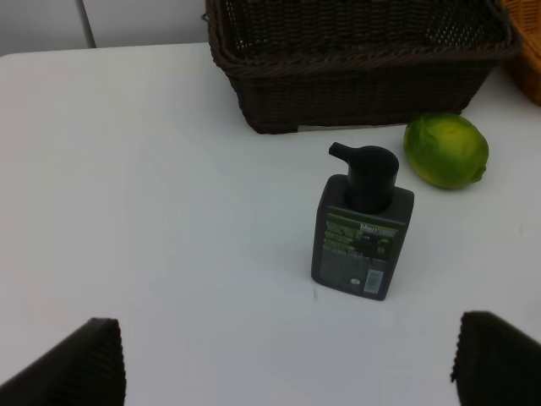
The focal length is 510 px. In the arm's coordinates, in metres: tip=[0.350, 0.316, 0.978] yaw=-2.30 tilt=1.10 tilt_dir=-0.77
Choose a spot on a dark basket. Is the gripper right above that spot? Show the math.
Dark basket: pixel (355, 94)
Going straight down, the gripper lands: below the image
Gap right in the image ≈ 0.094 m
Gap up in the image ≈ 0.348 m
Image right, in the arm's axes = (cos(yaw), sin(yaw)) = (cos(-2.30), sin(-2.30)) = (-0.666, -0.746)
Image up, in the arm's axes = (-sin(yaw), cos(yaw)) = (0.746, -0.666)
Move = gap right * image right + gap up * image up = 0.094 * (-0.666, -0.746) + 0.348 * (0.746, -0.666) = (0.197, -0.302) m
Target = tip + move = (0.350, 0.316) + (0.197, -0.302) = (0.547, 0.014) m
Distance to move = sqrt(0.197^2 + (-0.302)^2) = 0.361 m
Lined up (within 0.02 m)? 0.361 >= 0.02, so no
